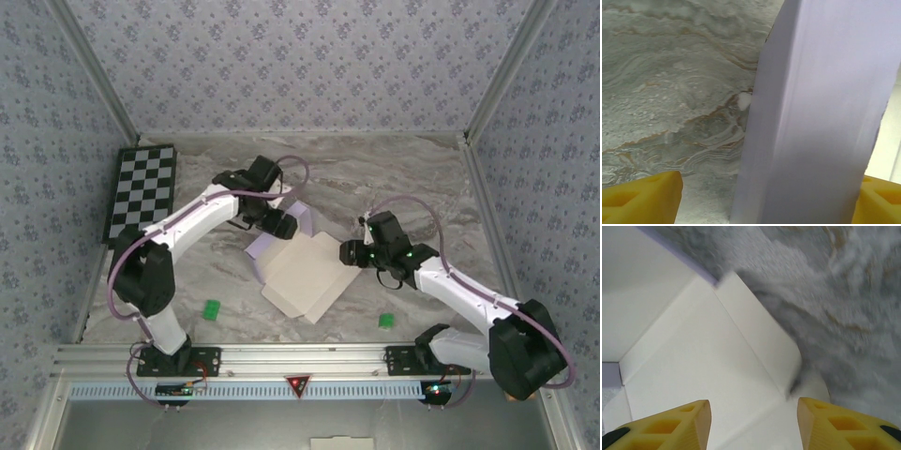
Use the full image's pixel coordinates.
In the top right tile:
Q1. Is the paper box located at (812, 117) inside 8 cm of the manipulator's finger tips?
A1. Yes

